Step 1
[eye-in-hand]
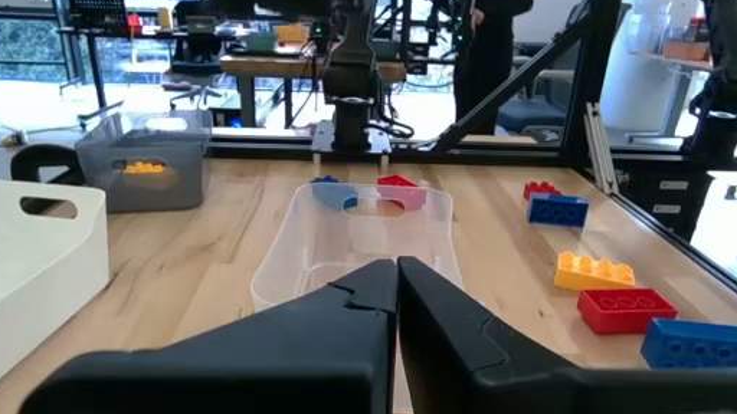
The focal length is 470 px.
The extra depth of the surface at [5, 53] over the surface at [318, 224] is 3.63 m.
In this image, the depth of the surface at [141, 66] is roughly 4.01 m.
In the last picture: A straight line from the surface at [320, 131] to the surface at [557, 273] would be 0.48 m long.
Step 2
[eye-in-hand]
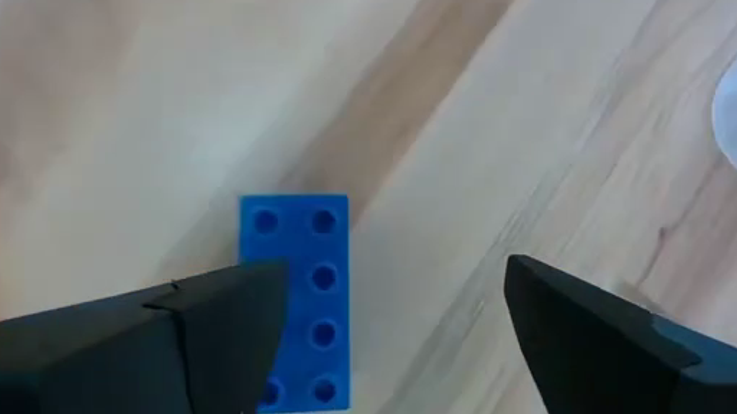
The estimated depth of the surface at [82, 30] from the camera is 0.15 m.
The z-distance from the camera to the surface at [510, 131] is 0.18 m.
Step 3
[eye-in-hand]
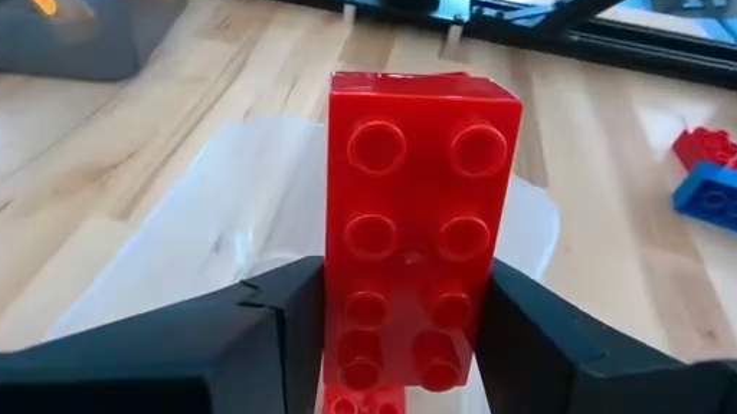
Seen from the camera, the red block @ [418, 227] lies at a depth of 0.09 m.
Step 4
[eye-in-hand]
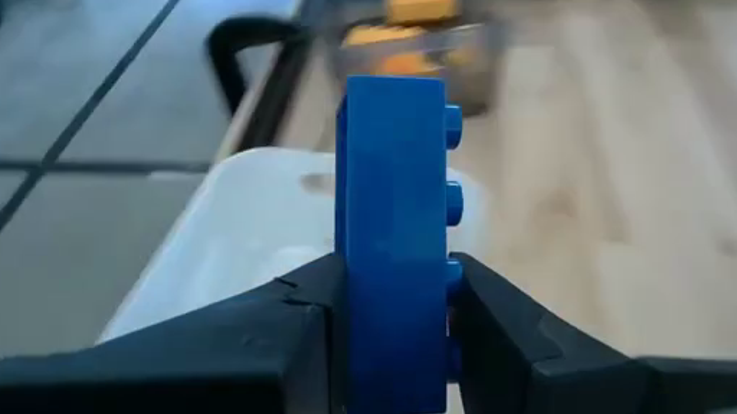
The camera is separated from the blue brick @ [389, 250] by 0.09 m.
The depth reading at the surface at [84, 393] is 0.03 m.
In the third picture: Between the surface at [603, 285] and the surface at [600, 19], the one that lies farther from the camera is the surface at [600, 19].
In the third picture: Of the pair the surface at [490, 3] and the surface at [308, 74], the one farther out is the surface at [490, 3].
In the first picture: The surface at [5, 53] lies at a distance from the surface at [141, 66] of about 1.43 m.
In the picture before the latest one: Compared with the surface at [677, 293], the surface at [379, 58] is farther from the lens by 0.15 m.
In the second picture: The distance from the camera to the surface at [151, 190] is 0.16 m.
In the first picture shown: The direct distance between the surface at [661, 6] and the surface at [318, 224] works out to 4.16 m.
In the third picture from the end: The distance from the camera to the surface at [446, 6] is 0.17 m.
